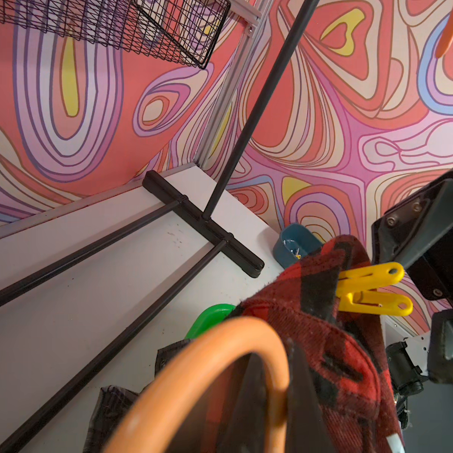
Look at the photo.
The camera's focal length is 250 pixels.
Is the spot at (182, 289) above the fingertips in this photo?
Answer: yes
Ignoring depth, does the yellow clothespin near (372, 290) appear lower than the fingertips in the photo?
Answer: no
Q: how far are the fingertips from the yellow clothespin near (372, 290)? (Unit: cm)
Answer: 7.9 centimetres
